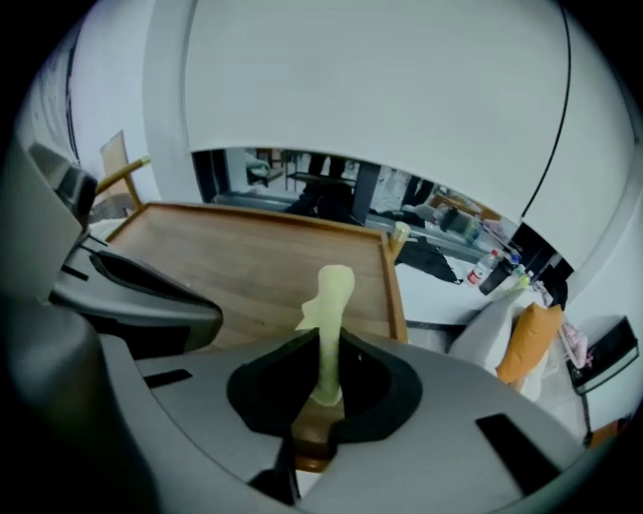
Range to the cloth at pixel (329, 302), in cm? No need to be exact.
10 cm
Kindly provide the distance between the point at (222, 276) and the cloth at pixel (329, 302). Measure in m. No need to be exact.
0.15 m
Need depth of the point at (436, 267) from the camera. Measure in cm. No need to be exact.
60 cm
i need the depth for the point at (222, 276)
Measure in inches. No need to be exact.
7 in
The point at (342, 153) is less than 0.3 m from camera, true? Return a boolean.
false
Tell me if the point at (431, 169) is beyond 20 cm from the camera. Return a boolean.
true
